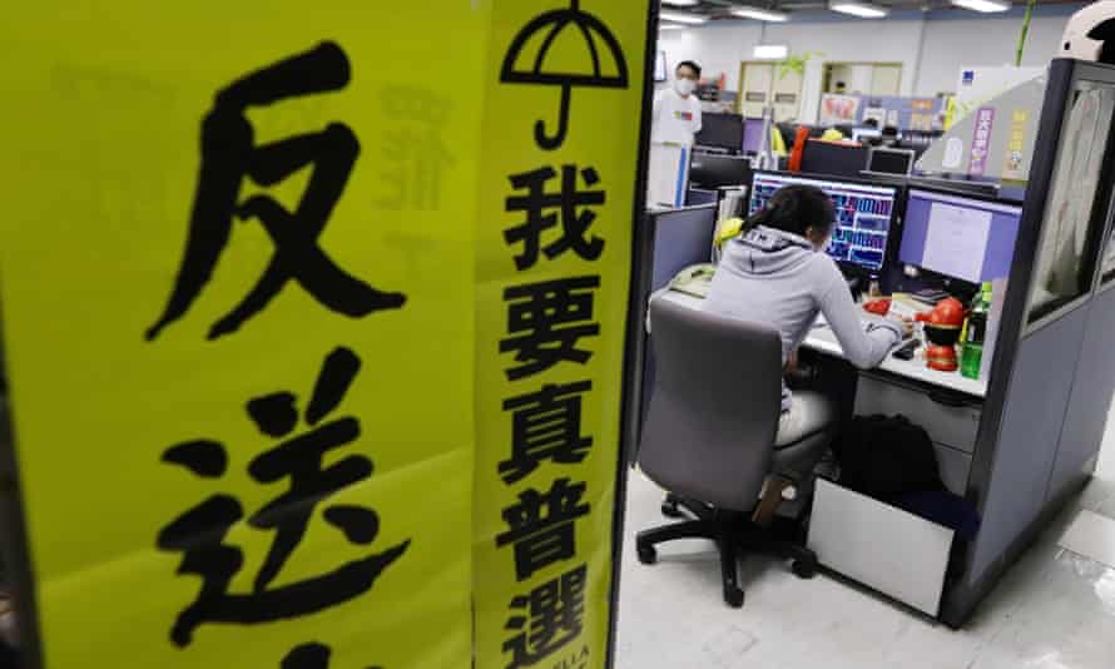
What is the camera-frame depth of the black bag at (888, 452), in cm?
208.2
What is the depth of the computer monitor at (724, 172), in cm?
397.9
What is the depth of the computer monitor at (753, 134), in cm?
608.2
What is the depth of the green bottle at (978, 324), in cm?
200.4
